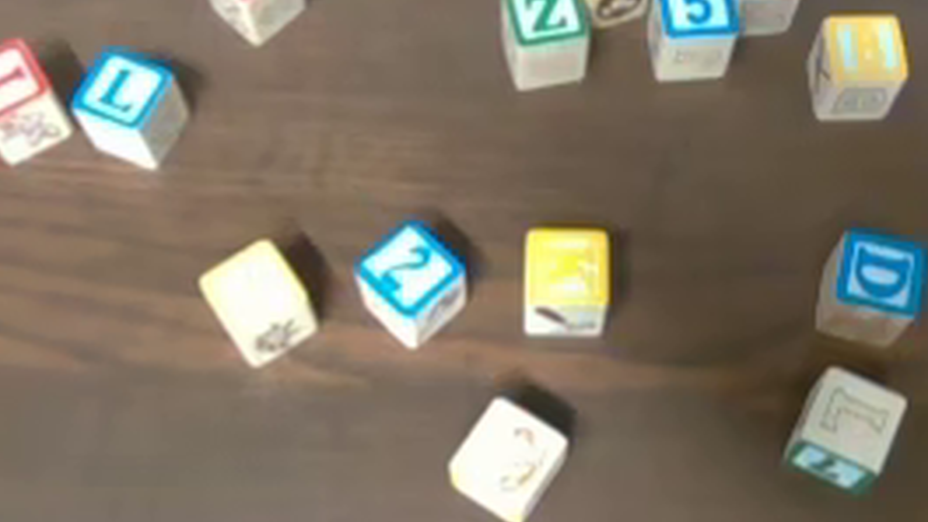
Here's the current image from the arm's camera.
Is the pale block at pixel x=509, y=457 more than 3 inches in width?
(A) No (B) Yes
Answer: A
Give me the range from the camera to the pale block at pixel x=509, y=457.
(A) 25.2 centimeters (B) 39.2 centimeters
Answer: B
